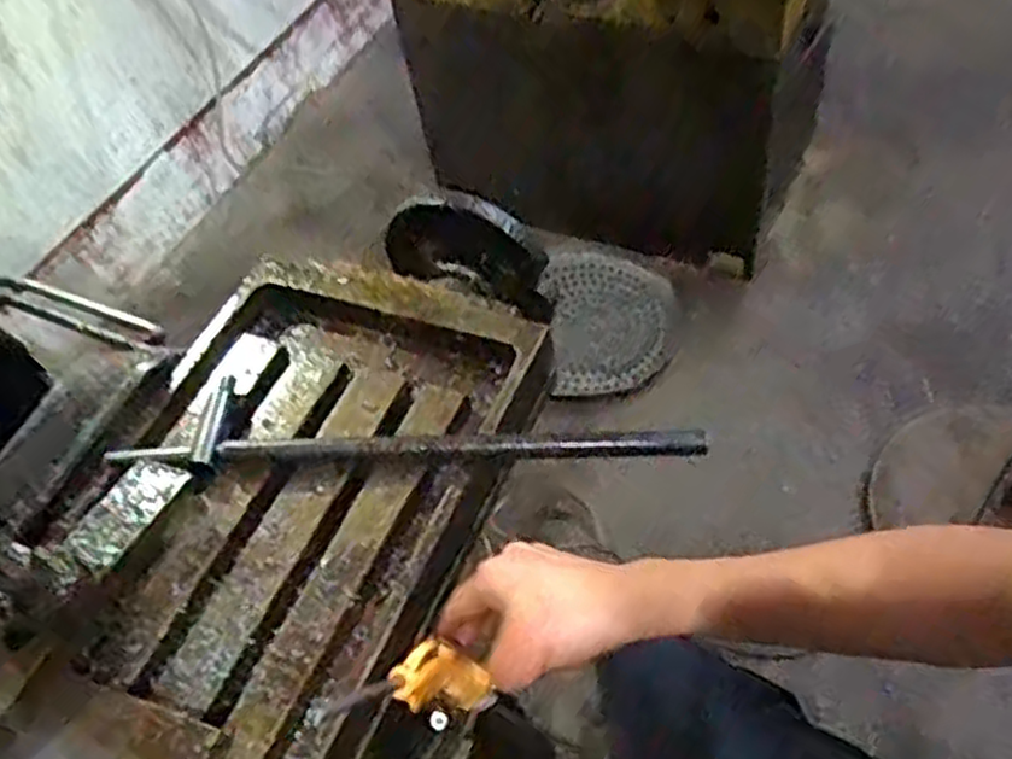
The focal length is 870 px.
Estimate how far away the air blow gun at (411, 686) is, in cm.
50.3
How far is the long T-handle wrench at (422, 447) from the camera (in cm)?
57.5
